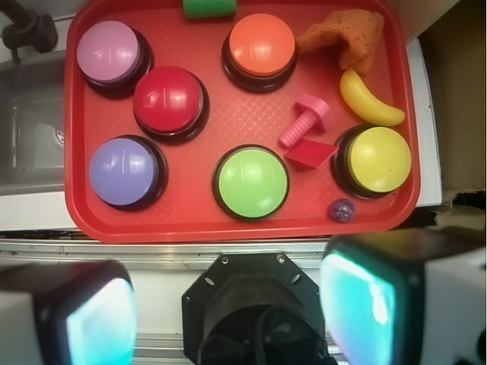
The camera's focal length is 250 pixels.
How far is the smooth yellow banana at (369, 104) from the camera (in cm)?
29.9
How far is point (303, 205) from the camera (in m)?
0.291
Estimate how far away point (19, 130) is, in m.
0.286
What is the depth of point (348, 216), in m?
0.279
